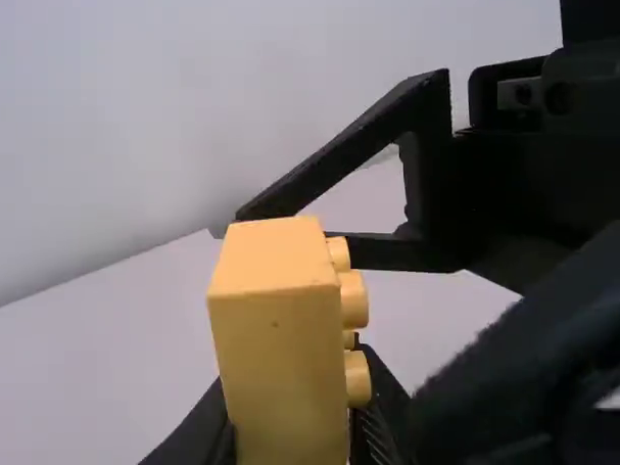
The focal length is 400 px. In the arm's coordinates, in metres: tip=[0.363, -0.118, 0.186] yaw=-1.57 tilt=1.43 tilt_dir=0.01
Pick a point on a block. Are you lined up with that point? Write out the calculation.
Block: at (278, 354)
Spot straight below the gripper: (303, 368)
Gap right in the picture ≈ -0.003 m
Gap up in the picture ≈ -0.021 m (measured parallel to the ground, though from here the point appears above the landing spot)
Picture right, in the arm's axes = (cos(yaw), sin(yaw)) = (cos(-1.57), sin(-1.57)) = (0.001, -1.000)
Picture up, in the arm's axes = (-sin(yaw), cos(yaw)) = (1.000, 0.001)
Move = gap right × picture right + gap up × picture up = -0.003 × (0.001, -1.000) + (-0.021) × (1.000, 0.001) = (-0.021, 0.003) m
Goal = tip + move = (0.363, -0.118) + (-0.021, 0.003) = (0.342, -0.115) m
Length of the move = √((-0.021)² + 0.003²) = 0.021 m
Lined up (within 0.02 m)? 0.021 ≥ 0.02, so no
